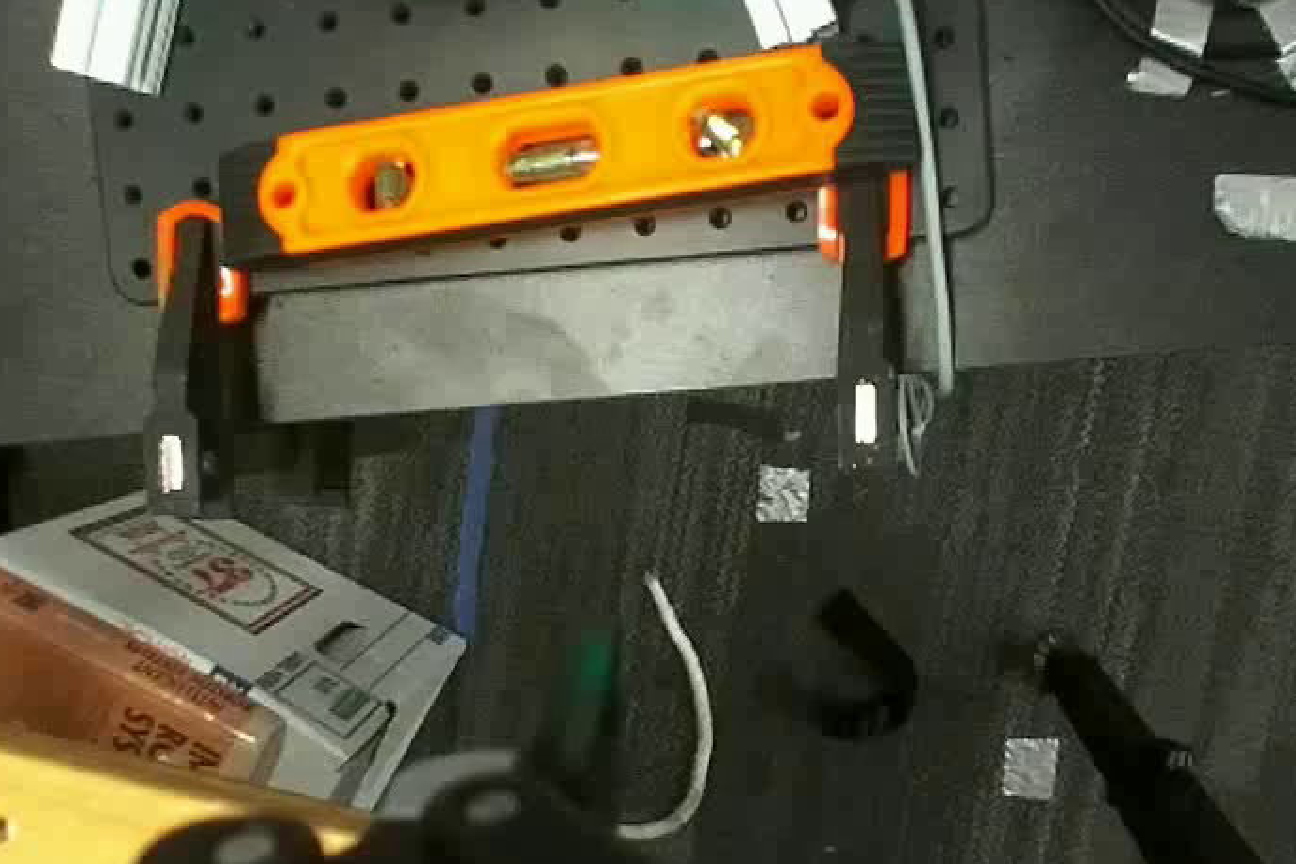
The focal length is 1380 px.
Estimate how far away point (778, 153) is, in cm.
43.7
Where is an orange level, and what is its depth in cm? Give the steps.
Position in the image: (744, 123)
Endpoints: (258, 208), (906, 98)
Apparent size = √((906 − 258)² + (208 − 98)²) = 657 px
Actual size ≈ 21.5 cm
Distance from the camera = focal length × actual size ÷ apparent size = 1380 × 21.5 ÷ 657 = 45.2 cm
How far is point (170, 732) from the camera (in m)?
1.048
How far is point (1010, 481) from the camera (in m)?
1.352
